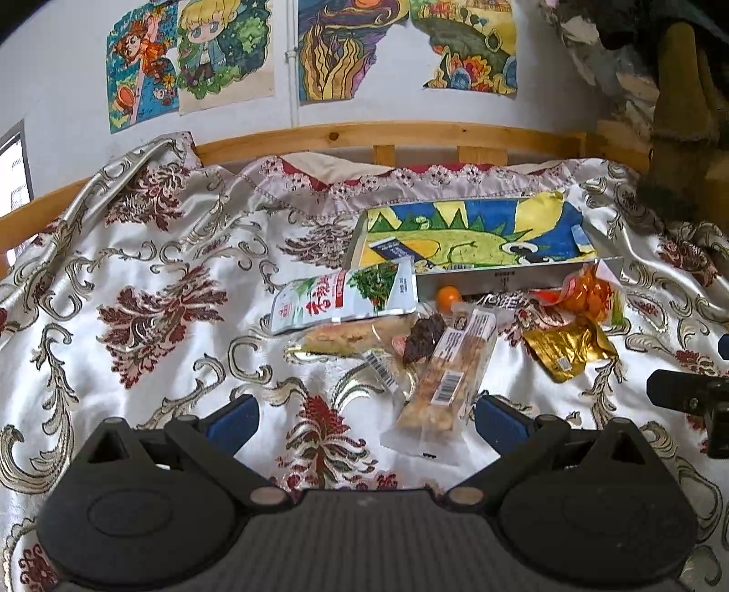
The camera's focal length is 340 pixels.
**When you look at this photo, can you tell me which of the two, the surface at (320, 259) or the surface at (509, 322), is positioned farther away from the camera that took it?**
The surface at (320, 259) is further.

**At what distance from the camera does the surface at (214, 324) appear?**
Roughly 301mm.

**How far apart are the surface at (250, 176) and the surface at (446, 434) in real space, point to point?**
Around 555mm.

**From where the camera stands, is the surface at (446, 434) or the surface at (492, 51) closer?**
The surface at (446, 434) is in front.

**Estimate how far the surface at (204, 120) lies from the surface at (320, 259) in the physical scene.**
That's roughly 543mm.

